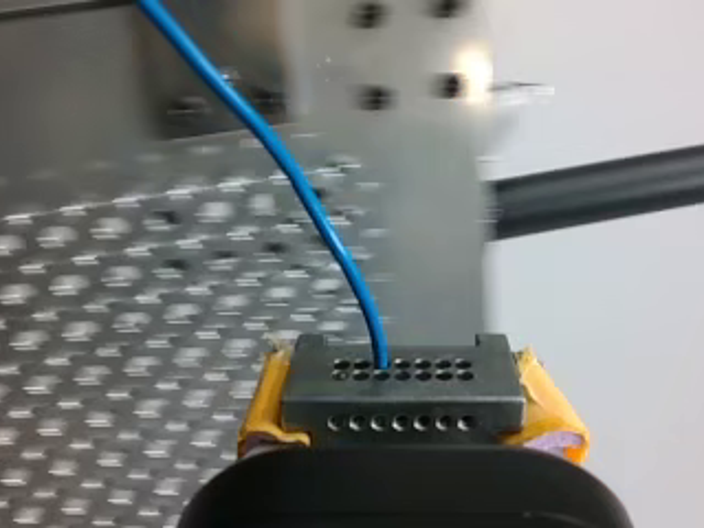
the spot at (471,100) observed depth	0.27 m
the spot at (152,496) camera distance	0.30 m
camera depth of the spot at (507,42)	0.29 m
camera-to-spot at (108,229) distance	0.27 m
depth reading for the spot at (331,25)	0.25 m
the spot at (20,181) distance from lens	0.26 m
